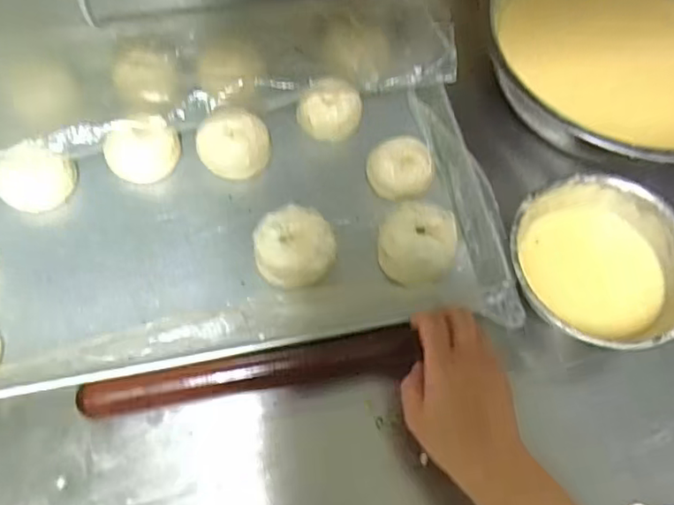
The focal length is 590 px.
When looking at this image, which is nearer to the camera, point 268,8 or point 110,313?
point 110,313

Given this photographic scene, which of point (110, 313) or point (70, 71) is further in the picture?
point (70, 71)

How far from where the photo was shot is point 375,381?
0.535m

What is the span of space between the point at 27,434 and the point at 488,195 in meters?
0.466

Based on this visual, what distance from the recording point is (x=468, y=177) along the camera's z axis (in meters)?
0.585

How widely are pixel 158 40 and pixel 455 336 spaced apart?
431mm

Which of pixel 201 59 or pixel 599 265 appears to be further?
pixel 201 59

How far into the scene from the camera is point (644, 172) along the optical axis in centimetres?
64.4

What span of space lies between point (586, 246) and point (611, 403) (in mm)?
144

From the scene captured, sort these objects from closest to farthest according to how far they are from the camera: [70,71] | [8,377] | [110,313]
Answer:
[8,377], [110,313], [70,71]

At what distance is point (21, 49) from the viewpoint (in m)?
0.599

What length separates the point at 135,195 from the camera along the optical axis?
603 millimetres

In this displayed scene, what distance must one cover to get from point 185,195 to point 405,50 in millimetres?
284

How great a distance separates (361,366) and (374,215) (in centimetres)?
15.9

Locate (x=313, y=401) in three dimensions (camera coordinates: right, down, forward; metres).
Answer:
(-0.021, 0.133, 0.532)

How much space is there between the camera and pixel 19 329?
53.5cm

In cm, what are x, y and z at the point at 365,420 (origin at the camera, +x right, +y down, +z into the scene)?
(2.5, 14.9, 52.7)

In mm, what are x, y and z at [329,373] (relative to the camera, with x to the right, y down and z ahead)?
(-7, 109, 538)

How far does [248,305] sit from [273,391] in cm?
8.0

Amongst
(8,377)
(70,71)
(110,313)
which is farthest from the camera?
(70,71)

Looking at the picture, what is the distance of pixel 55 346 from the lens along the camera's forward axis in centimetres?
51.3

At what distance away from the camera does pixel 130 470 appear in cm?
49.5

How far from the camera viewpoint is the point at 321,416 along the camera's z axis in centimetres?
52.9
